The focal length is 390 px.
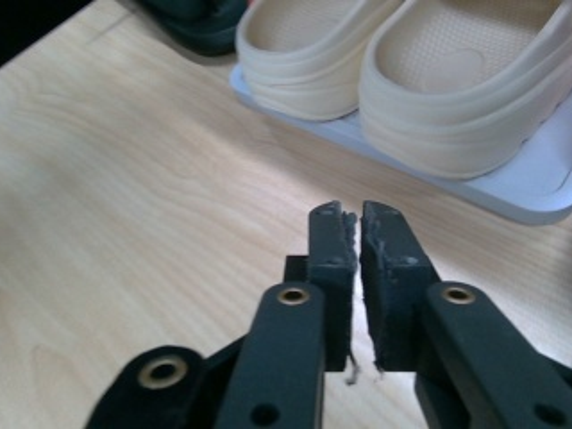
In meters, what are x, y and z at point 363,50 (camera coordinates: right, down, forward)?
(0.042, -0.089, 0.207)

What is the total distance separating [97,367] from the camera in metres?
0.21

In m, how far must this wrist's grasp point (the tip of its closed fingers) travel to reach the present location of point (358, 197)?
0.11

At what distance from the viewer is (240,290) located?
21.0cm

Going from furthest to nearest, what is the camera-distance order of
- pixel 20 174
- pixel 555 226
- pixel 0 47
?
pixel 0 47 > pixel 20 174 > pixel 555 226

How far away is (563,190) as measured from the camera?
172mm

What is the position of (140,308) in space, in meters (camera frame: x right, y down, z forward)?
(-0.080, 0.052, 0.223)

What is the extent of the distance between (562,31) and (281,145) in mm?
162

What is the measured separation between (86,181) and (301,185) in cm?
16.4

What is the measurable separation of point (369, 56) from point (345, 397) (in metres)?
0.16

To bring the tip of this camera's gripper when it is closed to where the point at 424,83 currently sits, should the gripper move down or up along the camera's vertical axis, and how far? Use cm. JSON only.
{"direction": "up", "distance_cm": 7.3}

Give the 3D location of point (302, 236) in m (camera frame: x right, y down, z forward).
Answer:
(0.010, 0.012, 0.216)

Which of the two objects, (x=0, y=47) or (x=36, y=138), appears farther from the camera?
(x=0, y=47)

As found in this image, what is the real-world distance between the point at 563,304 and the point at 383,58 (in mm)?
140

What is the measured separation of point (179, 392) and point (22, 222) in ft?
0.97

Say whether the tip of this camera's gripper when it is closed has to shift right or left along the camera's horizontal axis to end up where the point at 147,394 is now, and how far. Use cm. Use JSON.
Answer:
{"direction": "left", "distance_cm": 3.6}

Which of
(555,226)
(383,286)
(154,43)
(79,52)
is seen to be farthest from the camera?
(79,52)

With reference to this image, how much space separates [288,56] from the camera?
0.20 m

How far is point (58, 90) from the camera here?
0.37 metres

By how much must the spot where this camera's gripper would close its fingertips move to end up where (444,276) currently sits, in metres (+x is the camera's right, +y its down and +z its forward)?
(0.057, 0.023, 0.069)

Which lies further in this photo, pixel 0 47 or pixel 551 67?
pixel 0 47

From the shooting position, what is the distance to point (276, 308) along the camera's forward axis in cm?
6.4

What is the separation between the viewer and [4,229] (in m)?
0.29

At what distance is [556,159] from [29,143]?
383 millimetres

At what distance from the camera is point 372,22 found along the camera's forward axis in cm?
20.3

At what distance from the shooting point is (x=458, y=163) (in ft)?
0.58
